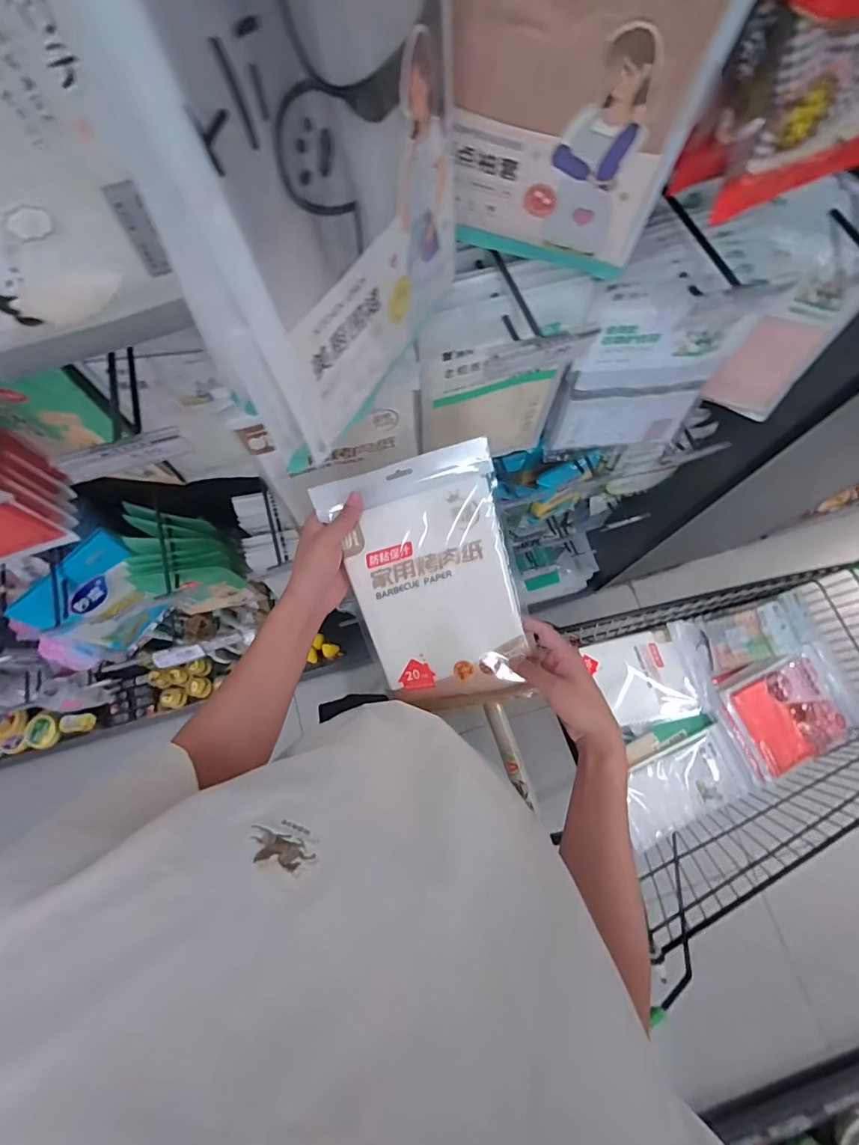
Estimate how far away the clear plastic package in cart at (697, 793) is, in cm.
102.8
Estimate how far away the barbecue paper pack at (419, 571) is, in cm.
56.7
